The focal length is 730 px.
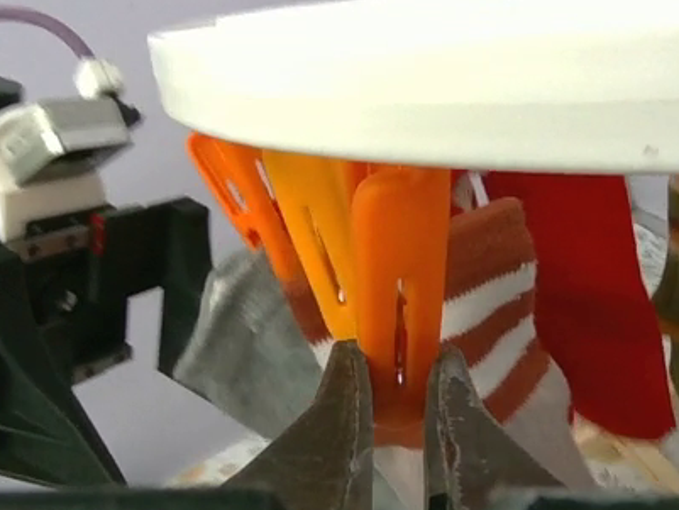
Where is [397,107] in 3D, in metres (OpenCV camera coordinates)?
(0.007, -0.018, 0.091)

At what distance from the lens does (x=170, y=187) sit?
0.762m

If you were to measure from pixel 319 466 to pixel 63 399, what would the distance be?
26.7 cm

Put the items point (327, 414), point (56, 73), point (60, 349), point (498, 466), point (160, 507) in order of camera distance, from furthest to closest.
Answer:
point (56, 73) → point (60, 349) → point (327, 414) → point (498, 466) → point (160, 507)

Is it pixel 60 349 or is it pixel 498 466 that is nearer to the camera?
pixel 498 466

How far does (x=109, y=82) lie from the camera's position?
358mm

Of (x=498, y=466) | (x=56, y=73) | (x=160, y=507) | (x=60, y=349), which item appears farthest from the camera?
(x=56, y=73)

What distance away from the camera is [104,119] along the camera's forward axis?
0.344 meters

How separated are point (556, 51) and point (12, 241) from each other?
0.317m

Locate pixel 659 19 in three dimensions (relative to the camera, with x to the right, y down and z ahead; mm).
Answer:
(32, -23, 70)

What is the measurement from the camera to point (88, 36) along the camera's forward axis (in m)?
0.688

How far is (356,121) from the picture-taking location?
0.316ft

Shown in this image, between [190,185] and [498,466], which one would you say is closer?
[498,466]

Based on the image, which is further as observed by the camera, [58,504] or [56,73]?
[56,73]

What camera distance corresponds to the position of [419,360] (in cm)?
12.8

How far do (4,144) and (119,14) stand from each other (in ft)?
1.283

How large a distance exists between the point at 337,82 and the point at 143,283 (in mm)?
326

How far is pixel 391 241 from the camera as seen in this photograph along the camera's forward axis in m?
0.115

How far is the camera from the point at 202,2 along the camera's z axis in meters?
0.702

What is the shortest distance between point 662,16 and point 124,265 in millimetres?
351

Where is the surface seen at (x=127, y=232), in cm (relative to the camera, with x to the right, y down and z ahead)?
(-10.6, -1.1, 38.4)

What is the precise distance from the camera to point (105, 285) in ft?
1.262
